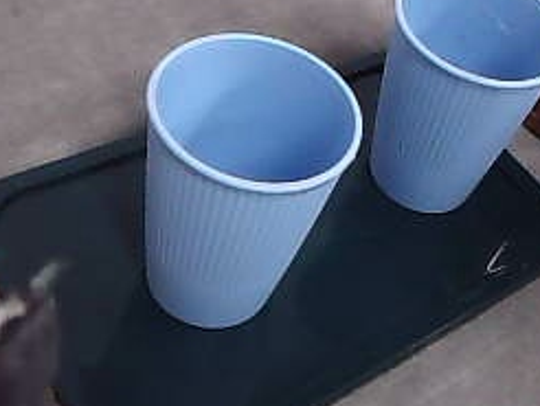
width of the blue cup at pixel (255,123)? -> 3 inches
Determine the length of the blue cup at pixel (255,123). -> 5 inches
